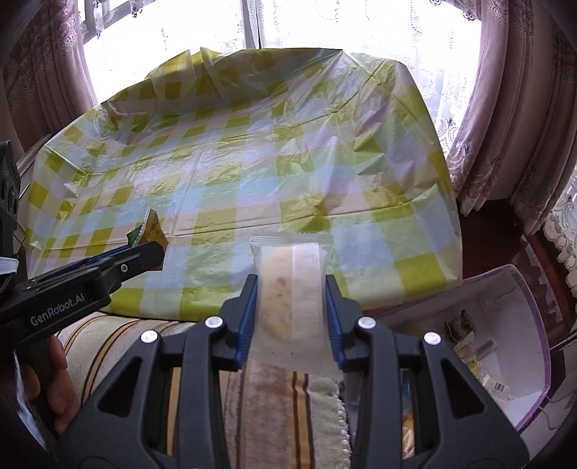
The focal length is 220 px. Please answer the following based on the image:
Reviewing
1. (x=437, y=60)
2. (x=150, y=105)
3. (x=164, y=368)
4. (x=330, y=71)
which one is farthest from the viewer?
(x=437, y=60)

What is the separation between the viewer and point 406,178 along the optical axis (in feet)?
0.886

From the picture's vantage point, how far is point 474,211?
3.563 feet

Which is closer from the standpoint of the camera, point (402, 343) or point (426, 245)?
point (402, 343)

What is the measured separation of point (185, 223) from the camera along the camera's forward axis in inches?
10.73

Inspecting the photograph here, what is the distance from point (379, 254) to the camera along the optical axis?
224 mm

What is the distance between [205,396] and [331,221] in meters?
0.231

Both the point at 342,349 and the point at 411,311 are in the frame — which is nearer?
the point at 342,349

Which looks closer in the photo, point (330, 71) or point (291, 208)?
point (291, 208)

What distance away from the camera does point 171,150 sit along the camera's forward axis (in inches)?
16.82

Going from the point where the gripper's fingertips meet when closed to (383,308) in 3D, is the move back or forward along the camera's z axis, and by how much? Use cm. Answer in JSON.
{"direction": "forward", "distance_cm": 6.8}

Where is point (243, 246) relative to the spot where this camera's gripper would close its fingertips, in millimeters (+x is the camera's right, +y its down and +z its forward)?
(-55, -12, 114)

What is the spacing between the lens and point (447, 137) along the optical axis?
0.891 meters

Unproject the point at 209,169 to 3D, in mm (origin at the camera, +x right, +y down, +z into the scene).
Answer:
(-141, -95, 352)

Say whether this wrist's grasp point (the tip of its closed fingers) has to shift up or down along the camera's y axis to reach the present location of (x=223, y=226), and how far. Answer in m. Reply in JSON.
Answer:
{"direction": "up", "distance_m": 0.034}

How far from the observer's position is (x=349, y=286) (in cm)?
20.2

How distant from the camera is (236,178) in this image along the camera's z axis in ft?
1.072

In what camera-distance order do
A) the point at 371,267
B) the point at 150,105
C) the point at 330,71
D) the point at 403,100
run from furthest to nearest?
the point at 150,105 > the point at 330,71 > the point at 403,100 > the point at 371,267

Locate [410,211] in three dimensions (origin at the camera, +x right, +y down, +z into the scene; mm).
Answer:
(152, -17, 255)

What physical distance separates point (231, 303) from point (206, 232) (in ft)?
0.612

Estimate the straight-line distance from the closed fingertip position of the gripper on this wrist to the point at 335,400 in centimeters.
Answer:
10.8

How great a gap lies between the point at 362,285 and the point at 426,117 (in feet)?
0.805

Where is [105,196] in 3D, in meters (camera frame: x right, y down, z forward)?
(-0.395, -0.059, 0.343)

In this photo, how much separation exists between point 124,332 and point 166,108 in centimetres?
63.8

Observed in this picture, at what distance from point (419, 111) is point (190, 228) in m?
0.356

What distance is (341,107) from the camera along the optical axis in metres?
0.391

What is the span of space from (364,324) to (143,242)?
14.8 centimetres
